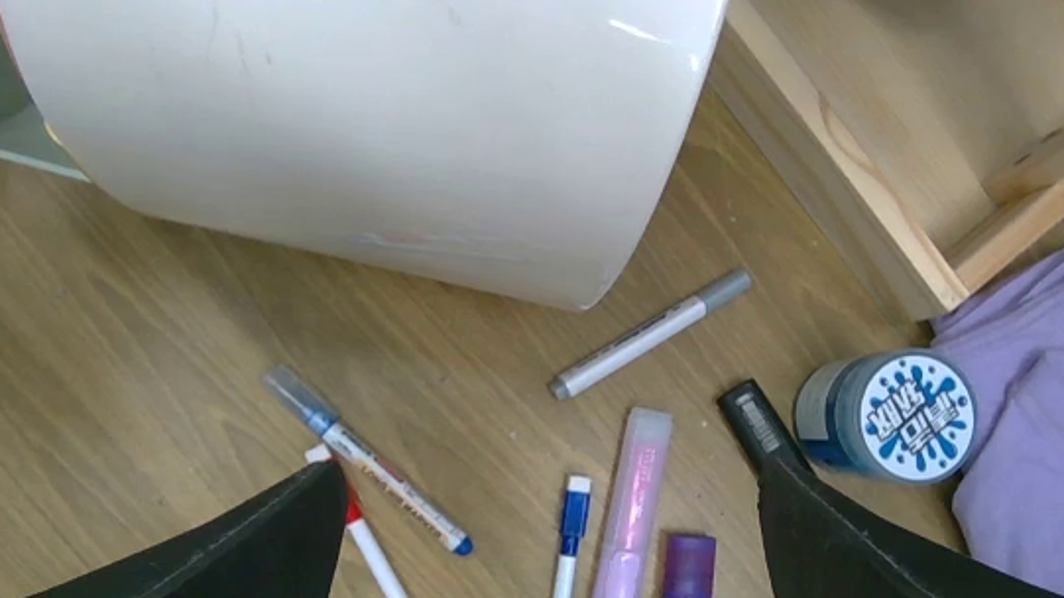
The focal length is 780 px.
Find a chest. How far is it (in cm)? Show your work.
Location: (380, 75)
Opposite edges: (36, 105), (695, 105)
Apparent size = 695 - 36 = 659 px
Actual size ~ 17.1 cm
Distance = focal length * actual size / apparent size = 780 * 17.1 / 659 = 20.2 cm
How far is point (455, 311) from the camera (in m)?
0.40
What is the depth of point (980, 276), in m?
0.39
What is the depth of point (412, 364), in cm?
39.8
